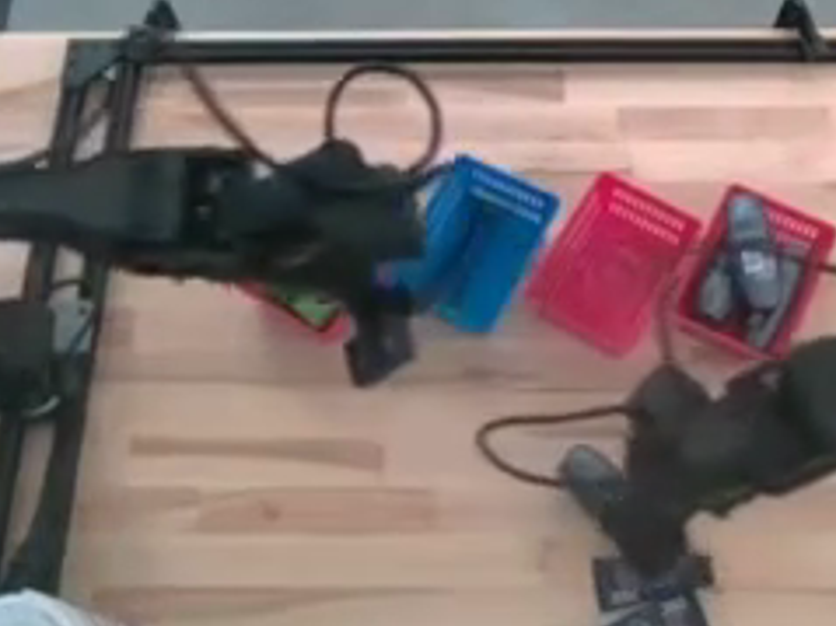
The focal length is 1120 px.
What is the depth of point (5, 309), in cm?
90.6
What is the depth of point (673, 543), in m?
0.806
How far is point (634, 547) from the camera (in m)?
0.800
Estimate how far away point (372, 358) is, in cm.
77.5
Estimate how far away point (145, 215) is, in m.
0.677
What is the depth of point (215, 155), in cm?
71.7
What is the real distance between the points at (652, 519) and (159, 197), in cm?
41.4
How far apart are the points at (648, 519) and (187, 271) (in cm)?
37.2
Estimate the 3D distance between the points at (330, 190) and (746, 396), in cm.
30.1
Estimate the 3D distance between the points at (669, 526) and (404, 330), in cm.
24.2
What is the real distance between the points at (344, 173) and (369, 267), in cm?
10.5
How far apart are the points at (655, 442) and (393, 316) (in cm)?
20.0
